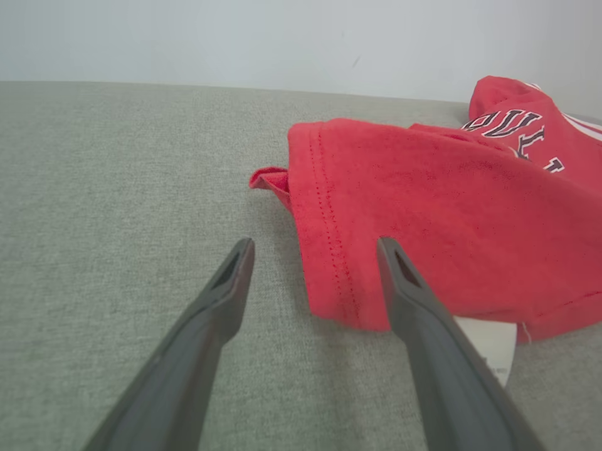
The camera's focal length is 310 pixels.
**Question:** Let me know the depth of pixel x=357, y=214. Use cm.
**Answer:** 13.8 centimeters.

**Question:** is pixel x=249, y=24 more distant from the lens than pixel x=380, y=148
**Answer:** Yes.

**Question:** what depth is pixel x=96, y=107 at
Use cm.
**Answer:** 26.6 centimeters.

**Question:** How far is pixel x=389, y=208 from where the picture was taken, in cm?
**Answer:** 14.0 centimeters.

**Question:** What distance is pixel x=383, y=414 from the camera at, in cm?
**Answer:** 11.9 centimeters.

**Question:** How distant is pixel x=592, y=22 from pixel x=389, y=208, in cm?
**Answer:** 75.6 centimeters.

